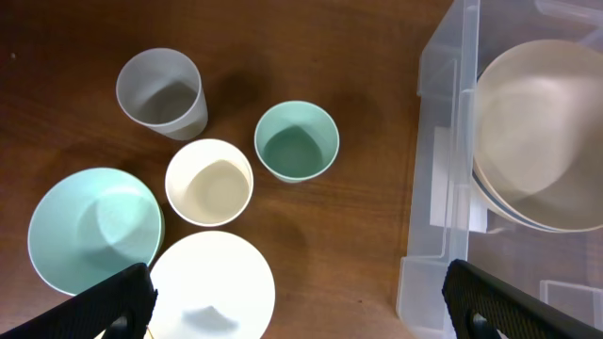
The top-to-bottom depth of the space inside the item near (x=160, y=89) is 7.8 cm.
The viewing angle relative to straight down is 13 deg.
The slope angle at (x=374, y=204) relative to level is 0 deg.
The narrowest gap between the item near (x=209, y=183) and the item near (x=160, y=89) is 2.3 cm.
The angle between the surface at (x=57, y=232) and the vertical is 15 deg.
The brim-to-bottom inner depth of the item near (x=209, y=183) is 8.2 cm.
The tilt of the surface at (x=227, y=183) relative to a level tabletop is 5 deg.
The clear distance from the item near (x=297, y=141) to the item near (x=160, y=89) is 5.6 cm.
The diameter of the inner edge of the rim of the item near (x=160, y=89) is 7.1 cm.
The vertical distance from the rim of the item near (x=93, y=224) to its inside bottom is 4.2 cm.
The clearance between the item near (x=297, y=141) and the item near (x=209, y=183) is 1.4 cm.
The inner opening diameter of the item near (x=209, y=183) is 7.0 cm.
